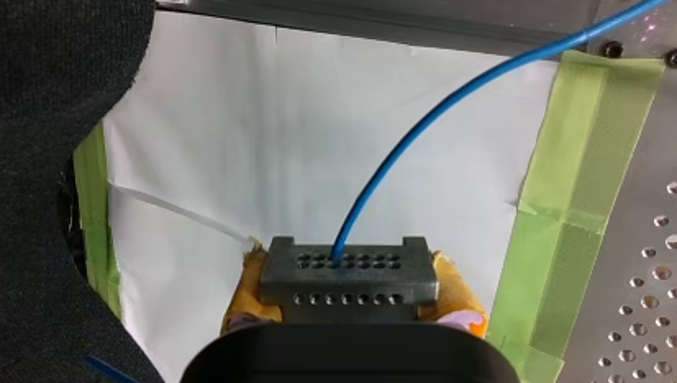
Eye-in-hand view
Point (384,84) lies at roughly 0.33 m from the camera.
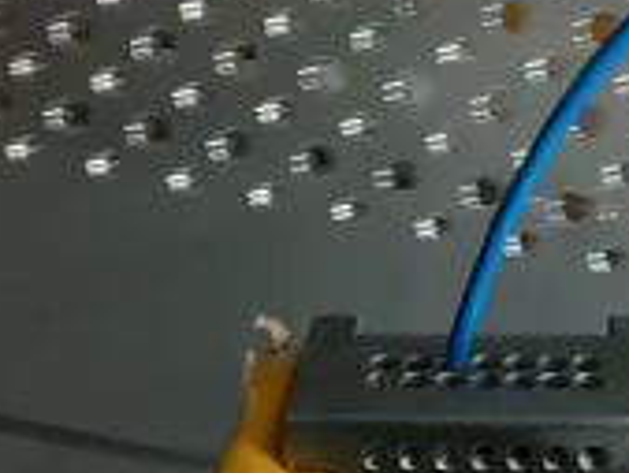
Point (310,150) lies at roughly 0.26 m from the camera.
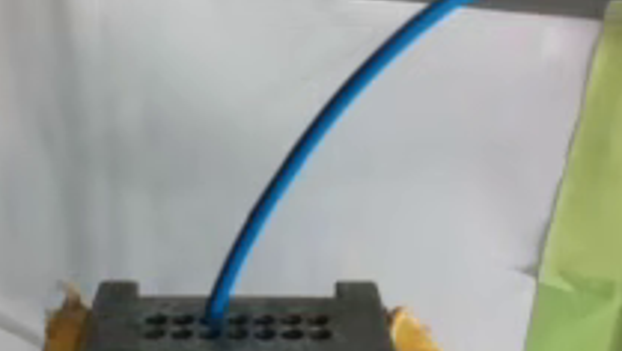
Point (16,227) lies at roughly 0.41 m from the camera.
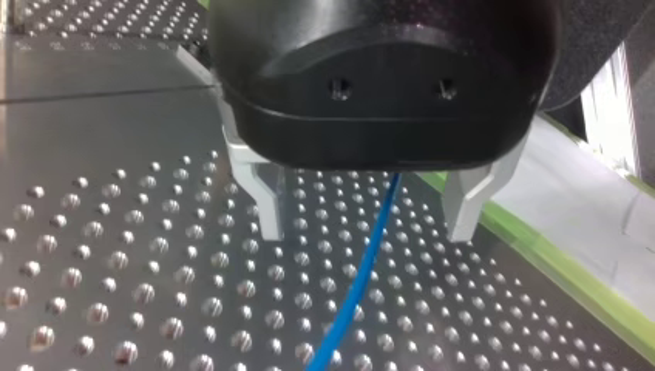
The perforated table near (116,271) lies at roughly 0.20 m from the camera.
